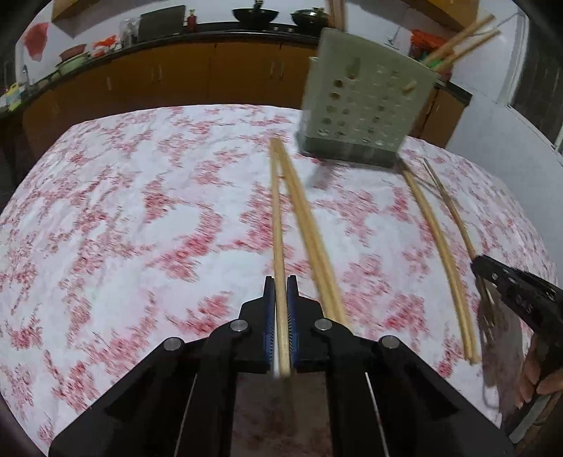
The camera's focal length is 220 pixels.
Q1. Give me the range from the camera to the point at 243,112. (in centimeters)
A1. 29.2 cm

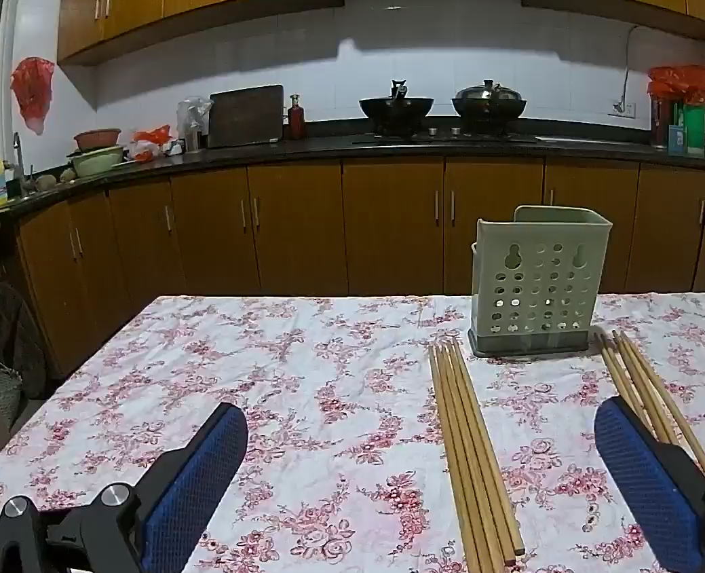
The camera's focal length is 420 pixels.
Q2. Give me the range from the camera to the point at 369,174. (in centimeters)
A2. 152.0 cm

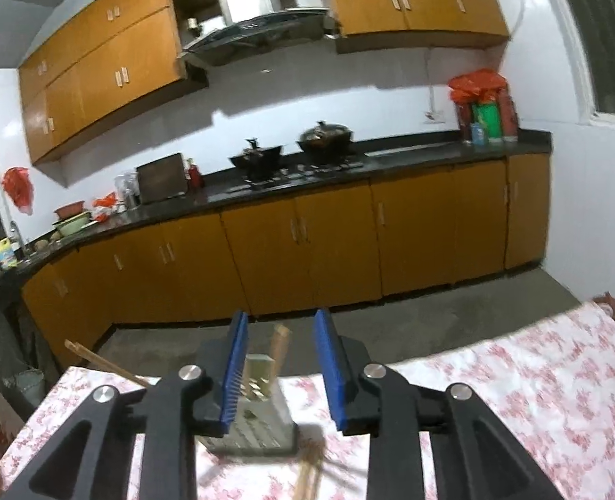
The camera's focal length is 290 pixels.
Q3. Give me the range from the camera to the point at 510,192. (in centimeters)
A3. 129.2 cm

